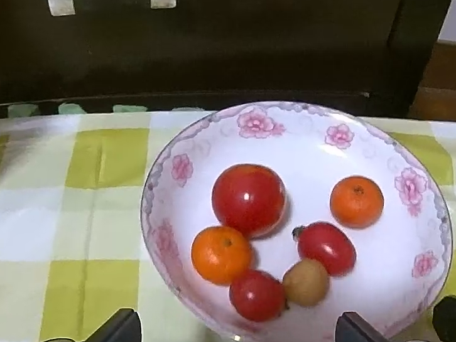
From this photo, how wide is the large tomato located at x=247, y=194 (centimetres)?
4.2cm

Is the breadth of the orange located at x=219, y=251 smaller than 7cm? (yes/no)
yes

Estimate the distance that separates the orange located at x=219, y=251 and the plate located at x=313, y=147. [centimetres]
12.2cm

